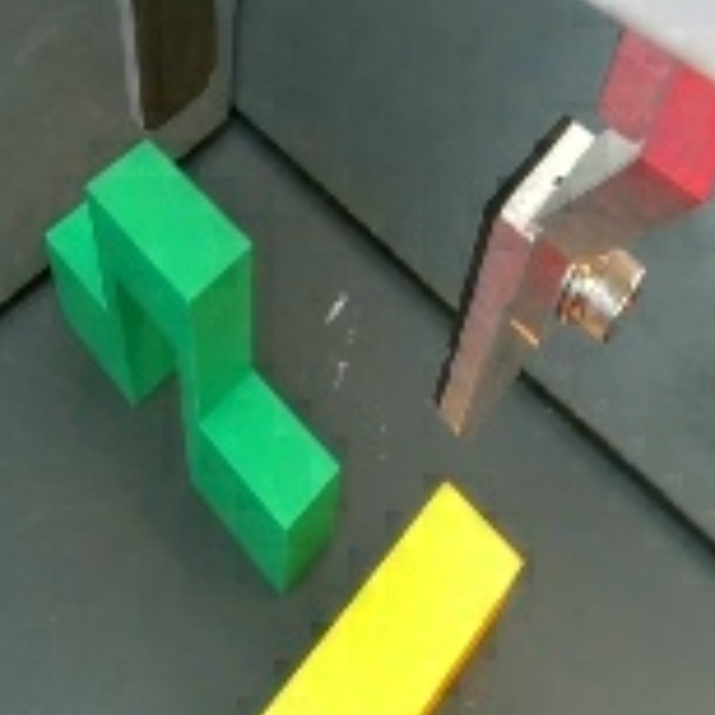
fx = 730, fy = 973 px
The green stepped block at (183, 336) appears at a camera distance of 25.8 cm.
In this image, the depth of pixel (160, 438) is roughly 33.0 cm.
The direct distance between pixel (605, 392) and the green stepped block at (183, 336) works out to 20.0 cm.
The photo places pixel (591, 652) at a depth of 30.9 cm.
